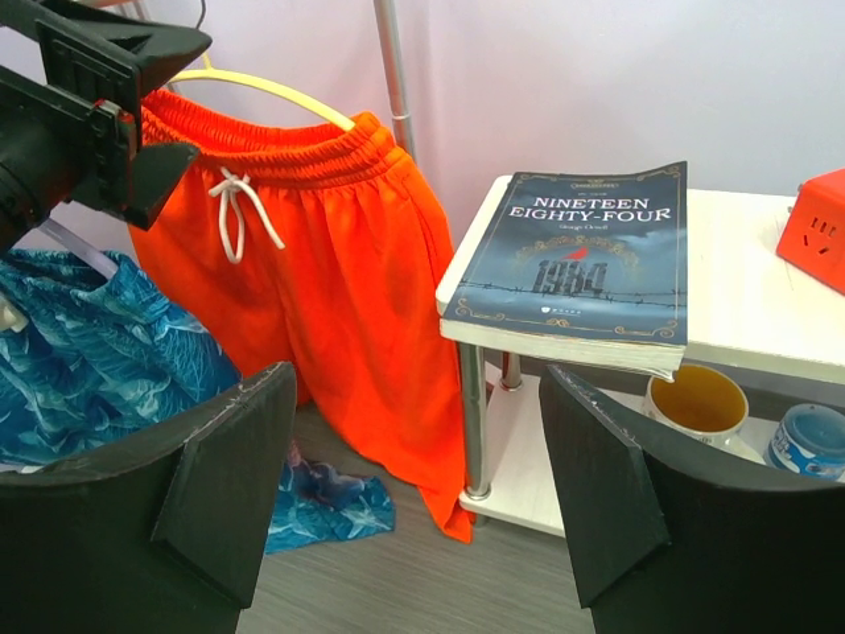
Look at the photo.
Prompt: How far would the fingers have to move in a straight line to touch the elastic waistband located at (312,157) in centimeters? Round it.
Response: ~32 cm

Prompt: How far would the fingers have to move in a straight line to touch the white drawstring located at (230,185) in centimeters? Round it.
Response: ~40 cm

